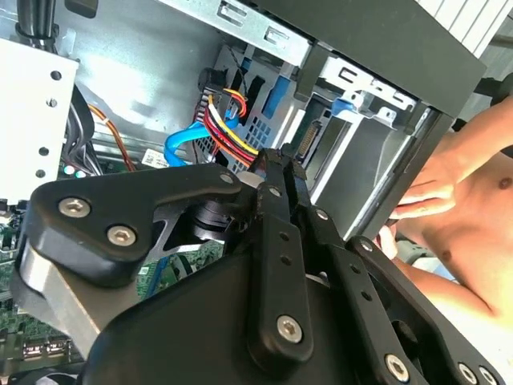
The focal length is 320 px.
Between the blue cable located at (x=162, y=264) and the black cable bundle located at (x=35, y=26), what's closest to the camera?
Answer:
the black cable bundle
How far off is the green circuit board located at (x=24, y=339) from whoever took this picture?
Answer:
approximately 33.9 centimeters
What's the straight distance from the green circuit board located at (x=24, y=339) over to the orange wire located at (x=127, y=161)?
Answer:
approximately 24.7 centimeters
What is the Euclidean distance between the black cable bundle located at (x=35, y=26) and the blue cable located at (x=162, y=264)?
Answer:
approximately 28.8 centimeters
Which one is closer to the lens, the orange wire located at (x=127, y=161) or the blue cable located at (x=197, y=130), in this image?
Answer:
the blue cable
